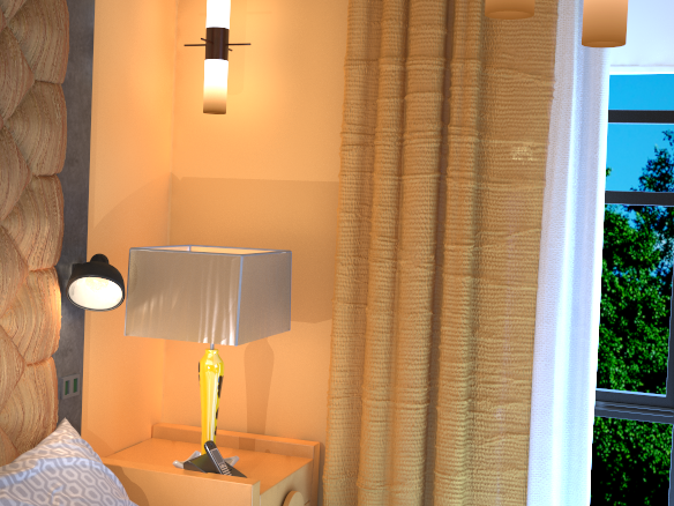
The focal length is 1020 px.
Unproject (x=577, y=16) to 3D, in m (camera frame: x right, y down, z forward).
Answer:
(0.81, -0.80, 3.50)

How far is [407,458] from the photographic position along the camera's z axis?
363cm

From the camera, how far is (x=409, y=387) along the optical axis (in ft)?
11.9

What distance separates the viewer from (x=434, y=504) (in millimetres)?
3634

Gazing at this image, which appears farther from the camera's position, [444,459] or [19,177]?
[444,459]

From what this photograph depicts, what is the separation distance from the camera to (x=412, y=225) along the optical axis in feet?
11.8

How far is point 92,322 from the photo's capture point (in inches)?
143

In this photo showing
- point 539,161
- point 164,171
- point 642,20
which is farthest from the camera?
point 164,171

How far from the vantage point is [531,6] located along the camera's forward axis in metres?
1.80

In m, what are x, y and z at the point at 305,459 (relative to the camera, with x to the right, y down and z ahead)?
(-0.12, 0.78, 3.88)

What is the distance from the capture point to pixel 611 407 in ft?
12.7

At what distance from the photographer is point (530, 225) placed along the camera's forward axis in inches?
140

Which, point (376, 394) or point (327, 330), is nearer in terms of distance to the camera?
point (376, 394)

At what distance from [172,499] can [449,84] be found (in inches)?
67.7

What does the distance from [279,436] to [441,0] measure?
1.76m

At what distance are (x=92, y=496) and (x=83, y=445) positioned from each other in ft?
0.78

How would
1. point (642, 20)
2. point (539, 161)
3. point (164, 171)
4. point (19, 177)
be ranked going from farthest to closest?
point (164, 171), point (642, 20), point (539, 161), point (19, 177)

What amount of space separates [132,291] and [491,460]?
1386mm

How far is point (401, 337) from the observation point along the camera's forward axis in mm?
3637

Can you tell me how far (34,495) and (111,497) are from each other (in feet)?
0.83

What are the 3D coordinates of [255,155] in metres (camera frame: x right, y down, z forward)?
(-0.32, -0.38, 4.02)

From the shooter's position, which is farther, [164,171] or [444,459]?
[164,171]

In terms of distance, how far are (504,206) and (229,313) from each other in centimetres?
103
